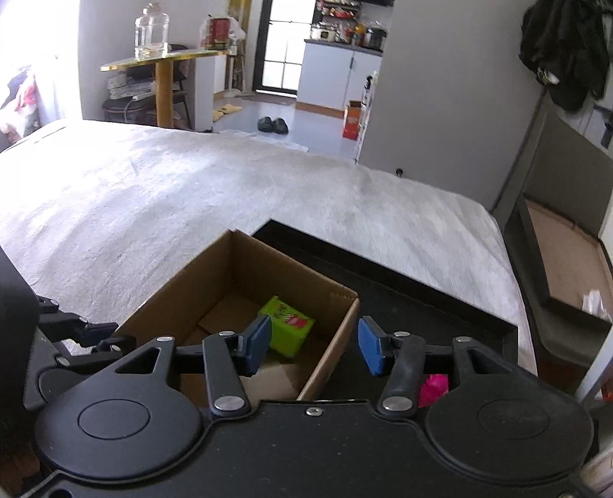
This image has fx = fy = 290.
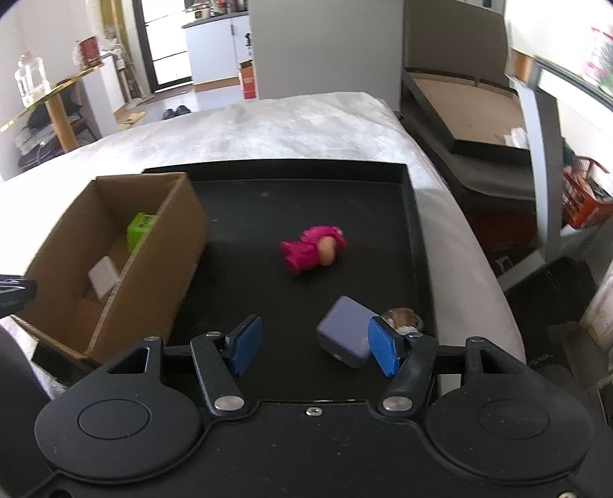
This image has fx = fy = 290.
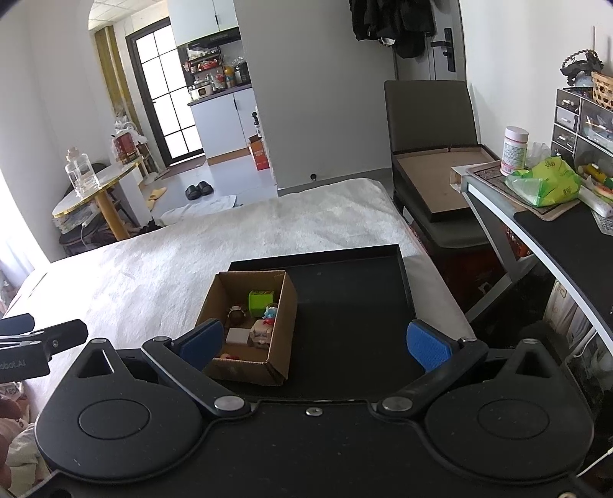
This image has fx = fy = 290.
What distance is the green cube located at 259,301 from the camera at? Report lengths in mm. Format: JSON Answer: {"estimate_mm": 485}
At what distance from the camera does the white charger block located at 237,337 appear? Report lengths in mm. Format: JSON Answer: {"estimate_mm": 466}
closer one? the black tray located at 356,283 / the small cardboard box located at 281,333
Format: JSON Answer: {"estimate": "small cardboard box"}
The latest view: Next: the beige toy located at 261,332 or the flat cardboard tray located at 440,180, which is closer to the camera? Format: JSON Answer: {"estimate": "beige toy"}
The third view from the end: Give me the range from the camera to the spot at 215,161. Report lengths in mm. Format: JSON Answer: {"estimate_mm": 570}
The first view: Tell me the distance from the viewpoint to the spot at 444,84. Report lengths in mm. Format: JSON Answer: {"estimate_mm": 1074}
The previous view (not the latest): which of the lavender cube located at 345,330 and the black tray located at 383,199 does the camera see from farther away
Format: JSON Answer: {"estimate": "black tray"}
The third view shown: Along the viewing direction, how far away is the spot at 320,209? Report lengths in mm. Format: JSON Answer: {"estimate_mm": 787}
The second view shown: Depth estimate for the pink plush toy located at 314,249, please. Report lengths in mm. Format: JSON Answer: {"estimate_mm": 247}
